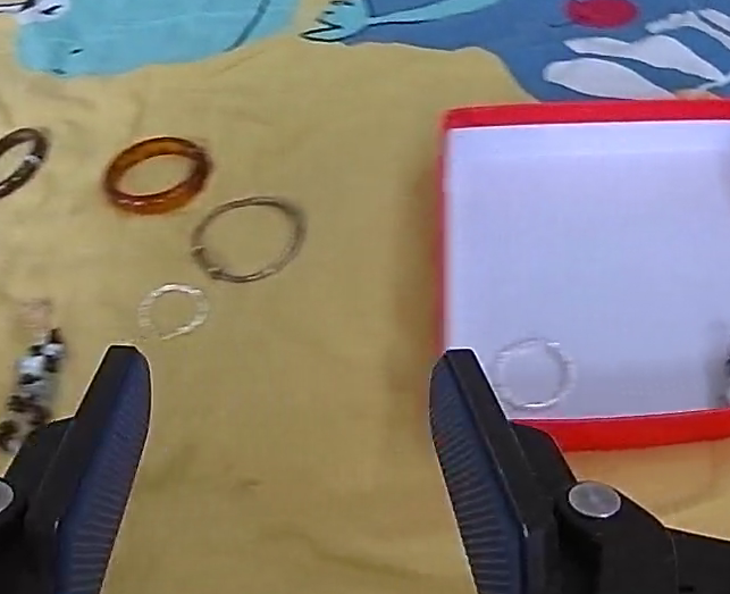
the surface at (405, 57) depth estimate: 511 mm
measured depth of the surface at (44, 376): 375 mm
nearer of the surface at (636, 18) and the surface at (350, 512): The surface at (350, 512)
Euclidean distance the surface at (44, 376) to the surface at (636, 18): 508 mm
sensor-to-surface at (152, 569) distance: 297 mm
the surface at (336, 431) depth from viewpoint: 336 mm
